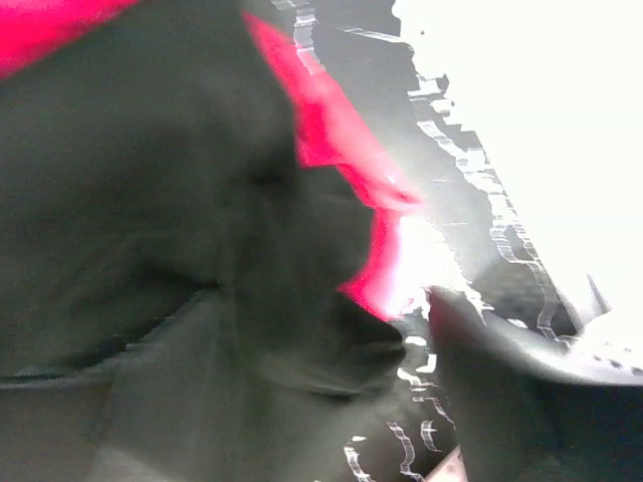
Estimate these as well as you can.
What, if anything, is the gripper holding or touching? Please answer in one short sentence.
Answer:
The image is too blurred to determine whether the gripper is holding or touching anything.
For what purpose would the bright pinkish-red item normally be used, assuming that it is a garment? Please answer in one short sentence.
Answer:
A garment is normally worn to cover the body.
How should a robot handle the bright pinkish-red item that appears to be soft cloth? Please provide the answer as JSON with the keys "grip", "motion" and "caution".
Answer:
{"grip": "Pinch a fold or edge gently but securely", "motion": "Lift slowly and smoothly", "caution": "Avoid snagging it or pulling neighbouring items along with it"}
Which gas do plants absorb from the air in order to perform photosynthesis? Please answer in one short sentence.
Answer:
Plants absorb carbon dioxide for photosynthesis.
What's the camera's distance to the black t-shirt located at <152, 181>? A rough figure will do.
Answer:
The camera's distance to the black t-shirt located at <152, 181> comes out to 172 mm.
